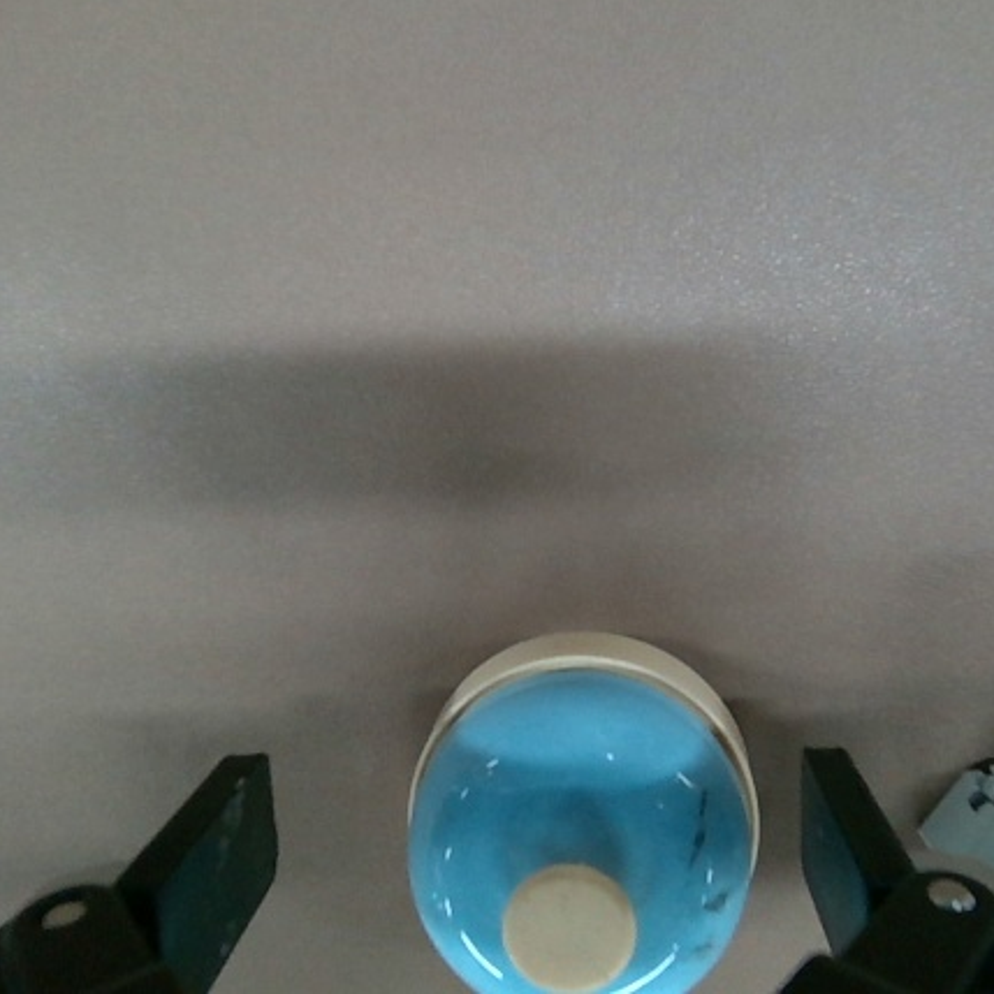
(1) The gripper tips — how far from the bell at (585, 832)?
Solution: About 1.2 inches.
